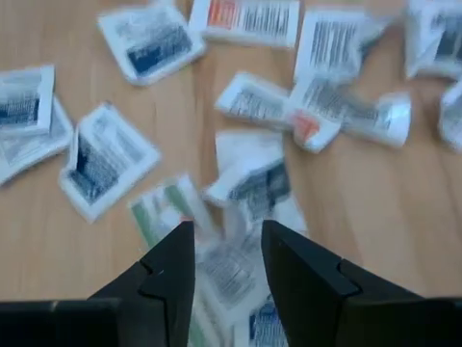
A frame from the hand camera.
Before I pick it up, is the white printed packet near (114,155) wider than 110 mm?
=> No
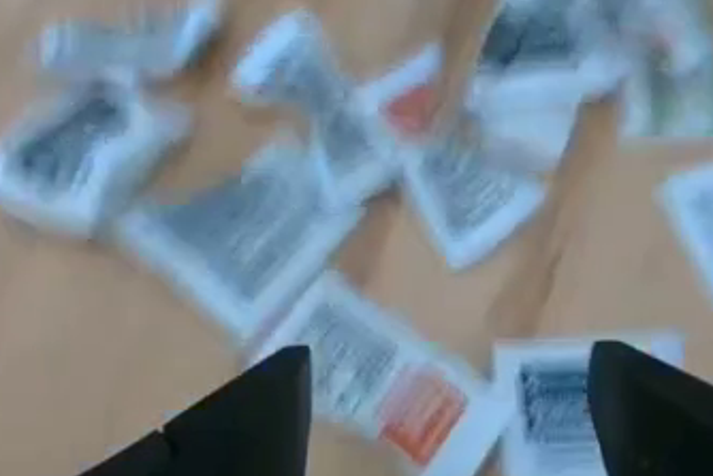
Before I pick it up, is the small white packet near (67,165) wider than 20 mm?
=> Yes
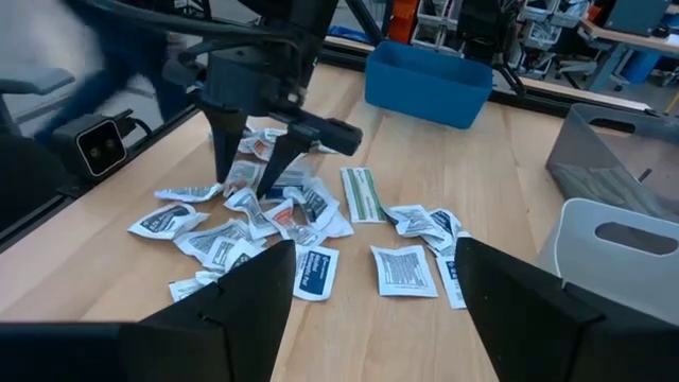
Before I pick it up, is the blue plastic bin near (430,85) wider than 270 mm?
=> No
